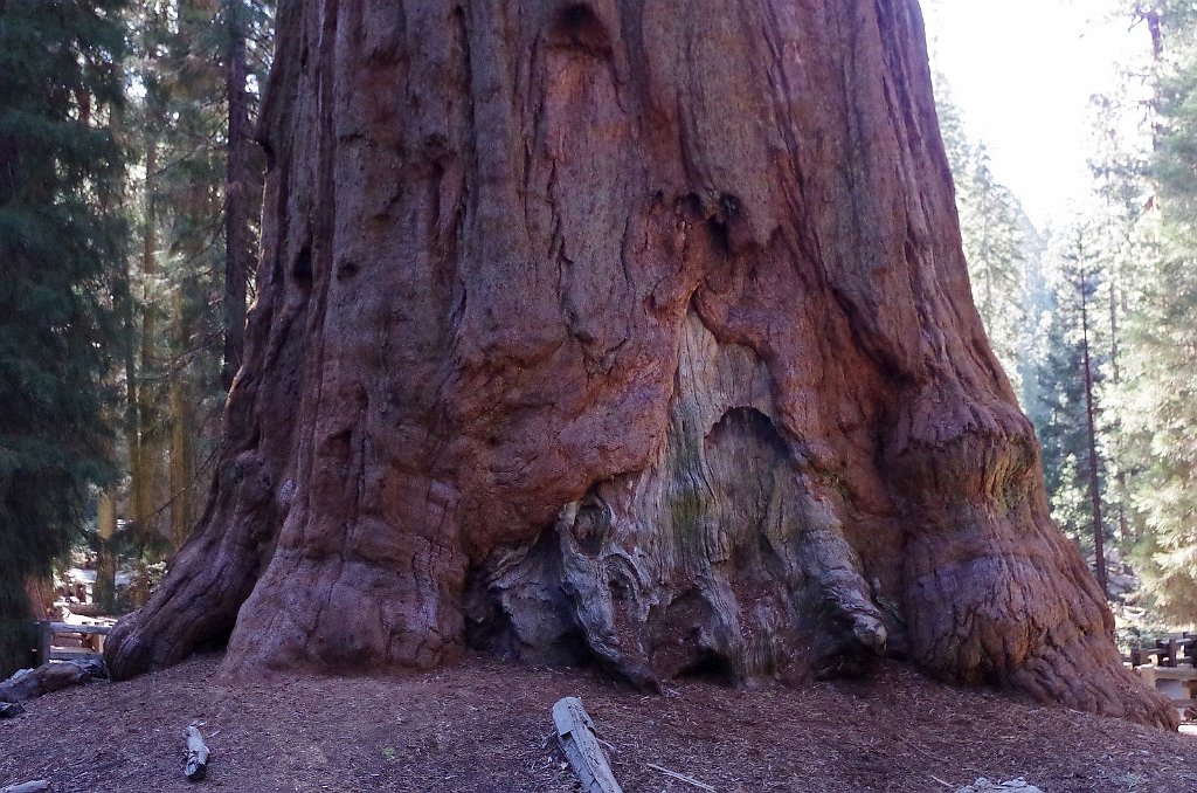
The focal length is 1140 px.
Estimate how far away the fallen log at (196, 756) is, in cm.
507.8
